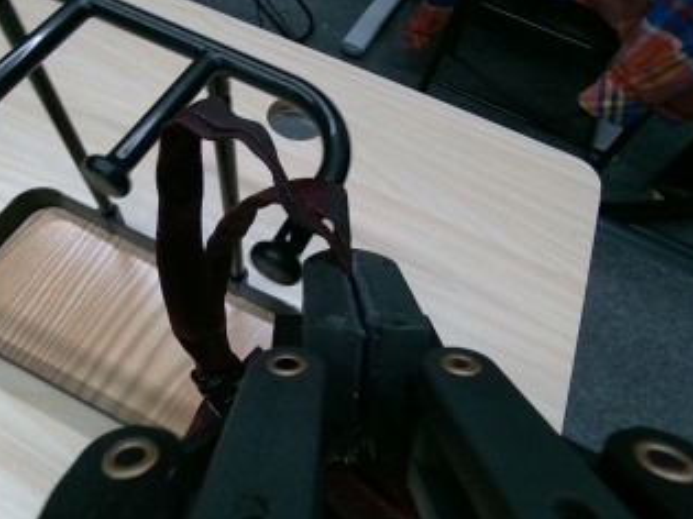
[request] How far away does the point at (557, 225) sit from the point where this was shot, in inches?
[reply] around 14.9 in
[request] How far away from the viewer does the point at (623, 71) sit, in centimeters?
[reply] around 82.0 cm
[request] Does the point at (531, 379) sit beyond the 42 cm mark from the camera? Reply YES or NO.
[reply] NO
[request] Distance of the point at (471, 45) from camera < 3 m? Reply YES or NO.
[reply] YES
